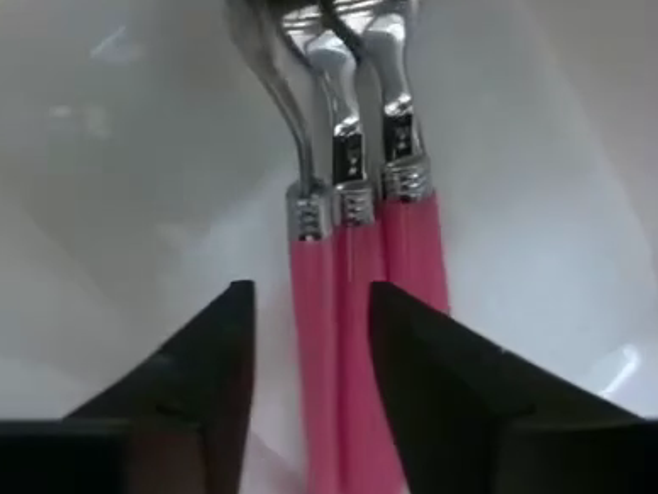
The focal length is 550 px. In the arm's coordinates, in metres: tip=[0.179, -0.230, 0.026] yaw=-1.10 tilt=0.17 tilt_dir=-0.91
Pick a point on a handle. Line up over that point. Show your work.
Handle: pixel (311, 252)
Going straight down, the gripper lands at: (306, 283)
Offset right in the picture ≈ 0.001 m
Offset up in the picture ≈ 0.006 m
Picture right, in the arm's axes = (cos(yaw), sin(yaw)) = (cos(-1.10), sin(-1.10)) = (0.454, -0.891)
Picture up, in the arm's axes = (-sin(yaw), cos(yaw)) = (0.891, 0.454)
Move = offset right × picture right + offset up × picture up = 0.001 × (0.454, -0.891) + 0.006 × (0.891, 0.454) = (0.006, 0.002) m
Target = tip + move = (0.179, -0.230) + (0.006, 0.002) = (0.185, -0.228) m
Length of the move = √(0.006² + 0.002²) = 0.006 m
Lined up before the move (within 0.02 m)? 0.006 < 0.02, so yes
